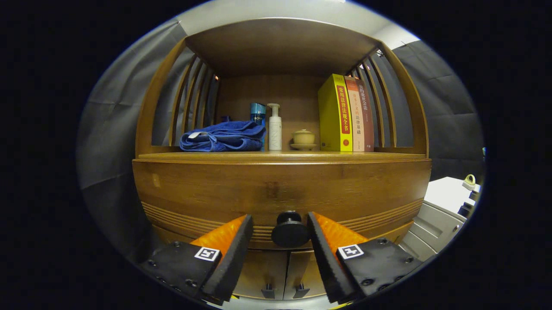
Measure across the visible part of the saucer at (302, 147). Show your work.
Physical size ≈ 7.2 cm
Opposite edges: (292, 147), (314, 147)
Apparent size = 314 - 292 = 22 px
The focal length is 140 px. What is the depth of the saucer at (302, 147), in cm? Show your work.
Distance from the camera = focal length · physical size / apparent size = 140 · 7.2 / 22 = 45.8 cm
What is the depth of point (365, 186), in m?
0.15
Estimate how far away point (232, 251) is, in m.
0.07
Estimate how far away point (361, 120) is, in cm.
34.1
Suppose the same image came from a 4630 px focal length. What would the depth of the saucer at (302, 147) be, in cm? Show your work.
Distance from the camera = focal length · physical size / apparent size = 4630 · 7.2 / 22 = 1515.3 cm
